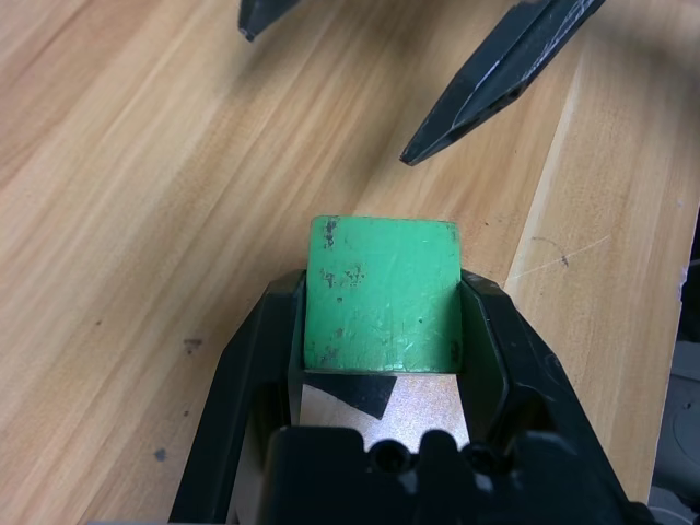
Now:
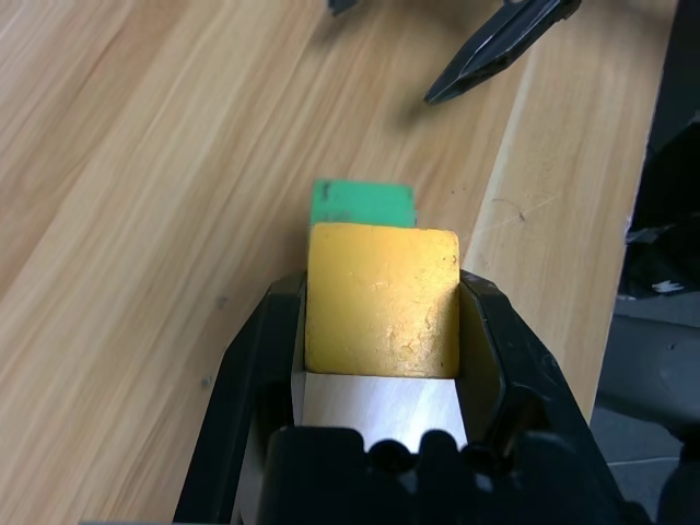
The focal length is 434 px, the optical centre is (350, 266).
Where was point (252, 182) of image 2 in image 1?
[243, 193]
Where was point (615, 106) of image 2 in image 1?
[668, 140]
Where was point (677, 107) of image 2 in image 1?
hidden
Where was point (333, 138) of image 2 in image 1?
[346, 148]
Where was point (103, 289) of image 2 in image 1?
[37, 318]
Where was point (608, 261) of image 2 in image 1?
[663, 321]
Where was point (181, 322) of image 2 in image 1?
[137, 368]
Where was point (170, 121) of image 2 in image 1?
[146, 110]
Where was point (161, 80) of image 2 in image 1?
[140, 59]
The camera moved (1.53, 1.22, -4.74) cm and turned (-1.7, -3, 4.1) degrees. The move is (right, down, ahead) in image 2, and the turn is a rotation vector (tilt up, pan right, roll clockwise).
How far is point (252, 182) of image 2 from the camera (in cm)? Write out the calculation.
Same point in image 1: (243, 193)
Lens distortion: small
With the camera's turn undone = (243, 193) rotated by (1.7, 3, -4.1) degrees = (261, 188)
Parallax in x = 261 − 252 = 9 px, too small to triangulate
Depth by eye ≈ 24.8 cm
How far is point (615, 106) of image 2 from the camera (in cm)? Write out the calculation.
Same point in image 1: (668, 140)
Lens distortion: small
With the camera's turn undone = (668, 140) rotated by (1.7, 3, -4.1) degrees = (697, 96)
Parallax in x = 697 − 615 = 82 px
Pixels from centre = 697 − 350 = 347 px
Depth = (focal length × move right − pixels from centre × move ahead) / parallax = (434 × 1.53 − 347 × (-4.74)) / 82 = (664.02 − (-1644.78)) / 82 = 2308.8 / 82 = 28.2 cm
